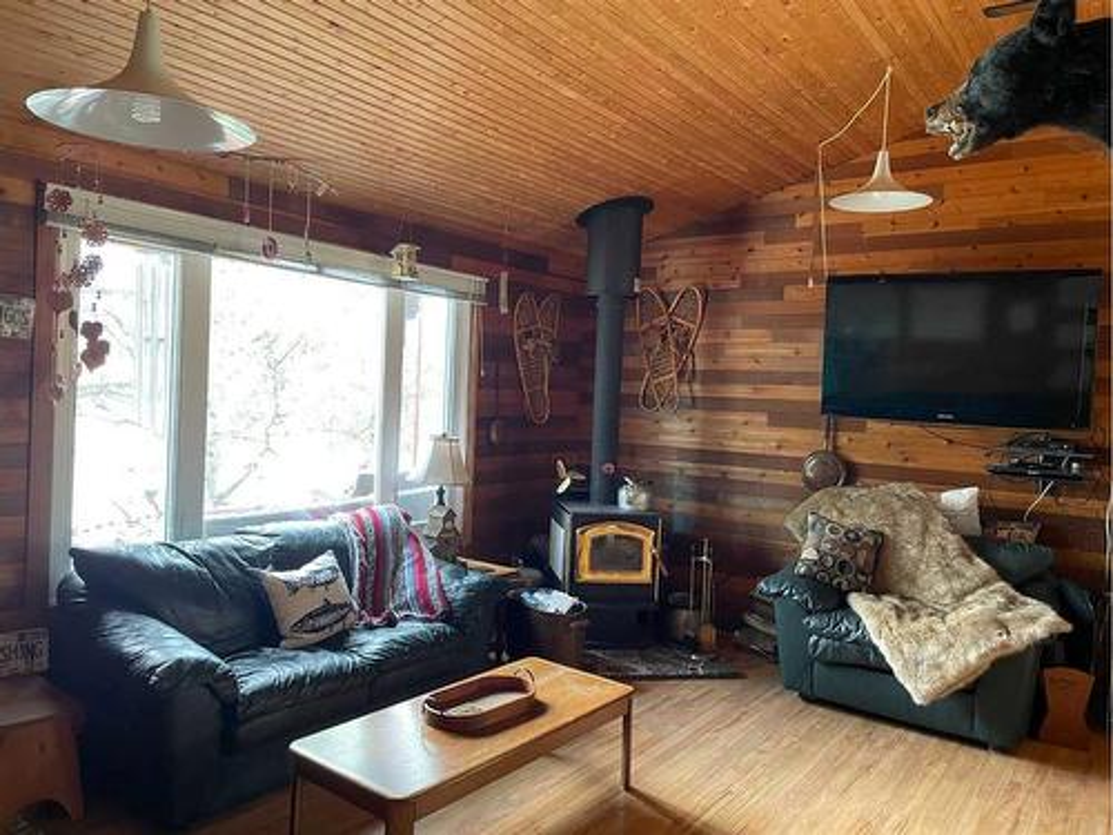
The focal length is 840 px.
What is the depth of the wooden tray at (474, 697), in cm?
269.7
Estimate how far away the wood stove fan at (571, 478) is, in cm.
503.9
